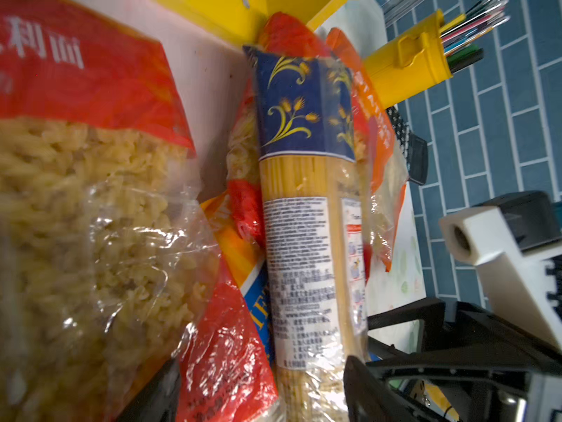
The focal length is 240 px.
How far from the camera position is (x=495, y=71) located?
543 millimetres

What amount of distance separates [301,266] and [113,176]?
0.10m

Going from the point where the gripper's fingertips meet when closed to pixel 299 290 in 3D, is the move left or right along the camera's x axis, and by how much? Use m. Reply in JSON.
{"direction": "right", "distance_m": 0.019}

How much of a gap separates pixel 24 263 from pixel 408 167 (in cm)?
55.3

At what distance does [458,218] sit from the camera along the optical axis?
0.15m

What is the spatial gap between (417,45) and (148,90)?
0.41 metres

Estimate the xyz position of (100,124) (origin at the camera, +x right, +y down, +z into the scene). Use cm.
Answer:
(-7.0, -3.1, 8.9)

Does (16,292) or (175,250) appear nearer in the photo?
(16,292)

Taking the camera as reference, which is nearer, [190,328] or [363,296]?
[190,328]

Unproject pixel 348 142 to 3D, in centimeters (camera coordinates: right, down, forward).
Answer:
(4.3, -4.0, 16.2)

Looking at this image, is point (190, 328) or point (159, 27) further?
point (159, 27)

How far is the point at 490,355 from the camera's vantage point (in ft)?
0.44

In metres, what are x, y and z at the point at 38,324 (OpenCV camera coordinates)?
(-0.077, 0.033, 0.066)

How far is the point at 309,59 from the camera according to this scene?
0.519ft

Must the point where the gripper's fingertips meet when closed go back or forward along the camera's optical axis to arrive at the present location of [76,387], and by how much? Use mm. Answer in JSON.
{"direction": "back", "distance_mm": 19}

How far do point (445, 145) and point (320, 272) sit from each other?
1.986 ft

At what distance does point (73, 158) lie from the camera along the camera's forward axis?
0.264 feet

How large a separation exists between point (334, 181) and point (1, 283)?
14.7 cm

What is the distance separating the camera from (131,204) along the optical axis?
0.09m

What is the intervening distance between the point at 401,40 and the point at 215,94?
13.21 inches

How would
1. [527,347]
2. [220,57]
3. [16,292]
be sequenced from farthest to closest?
1. [220,57]
2. [527,347]
3. [16,292]

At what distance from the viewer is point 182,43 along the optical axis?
0.616 ft

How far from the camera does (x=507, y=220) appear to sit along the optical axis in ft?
0.46

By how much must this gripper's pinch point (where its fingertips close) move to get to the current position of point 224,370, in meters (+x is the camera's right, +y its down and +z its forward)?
(-0.017, 0.010, 0.012)

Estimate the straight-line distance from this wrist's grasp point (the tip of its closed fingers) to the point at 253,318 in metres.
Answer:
0.04

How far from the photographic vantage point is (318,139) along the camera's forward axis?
14.7cm

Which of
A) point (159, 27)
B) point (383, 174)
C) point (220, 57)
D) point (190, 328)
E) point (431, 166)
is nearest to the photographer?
point (190, 328)
